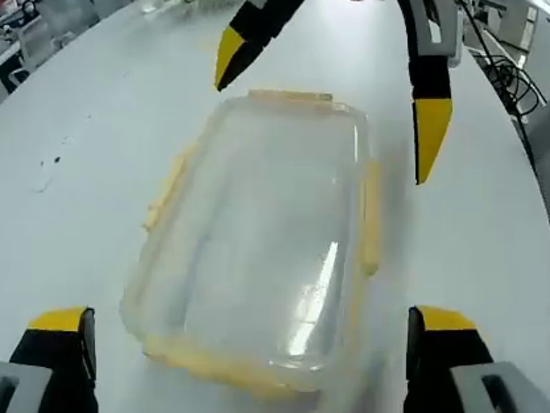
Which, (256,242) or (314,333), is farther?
(256,242)

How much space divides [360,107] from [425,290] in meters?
0.20

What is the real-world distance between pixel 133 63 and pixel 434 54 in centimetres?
52.1

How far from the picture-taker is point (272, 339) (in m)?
0.17

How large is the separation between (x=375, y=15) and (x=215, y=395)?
646 millimetres

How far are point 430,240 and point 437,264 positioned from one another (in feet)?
0.07

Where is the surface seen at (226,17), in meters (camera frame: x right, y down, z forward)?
(-0.106, -0.411, 0.507)

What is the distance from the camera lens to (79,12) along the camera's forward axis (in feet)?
4.75

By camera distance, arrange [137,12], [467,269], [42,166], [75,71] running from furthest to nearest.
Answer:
[137,12] → [75,71] → [42,166] → [467,269]

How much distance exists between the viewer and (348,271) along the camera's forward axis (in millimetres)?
189

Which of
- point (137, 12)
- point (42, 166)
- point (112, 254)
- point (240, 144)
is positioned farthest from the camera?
point (137, 12)

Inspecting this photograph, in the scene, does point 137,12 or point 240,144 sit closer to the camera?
point 240,144

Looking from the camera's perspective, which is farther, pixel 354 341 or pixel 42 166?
pixel 42 166

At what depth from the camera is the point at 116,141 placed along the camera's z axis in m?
0.30

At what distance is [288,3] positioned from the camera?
5.84 inches

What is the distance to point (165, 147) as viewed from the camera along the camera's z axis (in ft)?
0.93

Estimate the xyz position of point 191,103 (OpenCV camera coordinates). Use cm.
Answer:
(-10.4, -12.7, 32.3)

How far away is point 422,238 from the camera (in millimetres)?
194

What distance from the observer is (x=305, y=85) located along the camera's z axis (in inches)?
12.42

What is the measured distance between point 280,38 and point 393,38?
7.73 inches

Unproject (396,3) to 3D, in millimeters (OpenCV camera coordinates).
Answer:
(304, -485, 502)

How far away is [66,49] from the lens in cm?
70.1

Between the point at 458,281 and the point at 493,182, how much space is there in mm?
116
